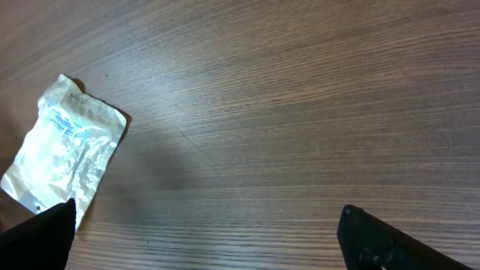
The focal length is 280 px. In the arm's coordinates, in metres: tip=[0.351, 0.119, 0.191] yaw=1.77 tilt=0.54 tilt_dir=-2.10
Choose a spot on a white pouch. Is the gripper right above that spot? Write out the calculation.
White pouch: at (53, 173)
Going straight down, the gripper lands at: (288, 137)
Error right in the image ≈ -0.325 m
Error up in the image ≈ -0.072 m
Image right, in the arm's axes = (cos(yaw), sin(yaw)) = (cos(1.77), sin(1.77)) = (-0.198, 0.980)
Image up, in the arm's axes = (-sin(yaw), cos(yaw)) = (-0.980, -0.198)
Move = error right × image right + error up × image up = -0.325 × (-0.198, 0.980) + (-0.072) × (-0.980, -0.198) = (0.135, -0.304) m
New position = tip + move = (0.351, 0.119) + (0.135, -0.304) = (0.486, -0.185) m
Distance to move = √(0.135² + (-0.304)²) = 0.333 m
Lined up (within 0.02 m)? 0.333 ≥ 0.02, so no
